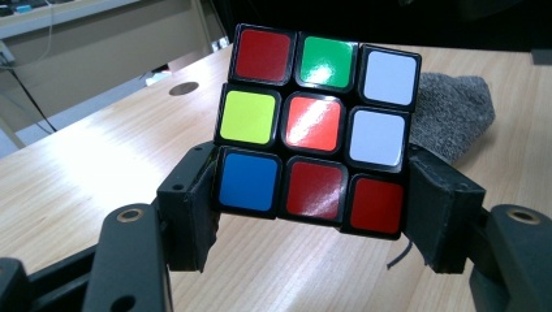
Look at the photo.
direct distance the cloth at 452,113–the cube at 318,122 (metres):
0.200
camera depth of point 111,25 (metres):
1.388
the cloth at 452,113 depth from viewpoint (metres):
0.235
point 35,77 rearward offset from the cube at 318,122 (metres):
1.121
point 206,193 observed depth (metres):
0.084
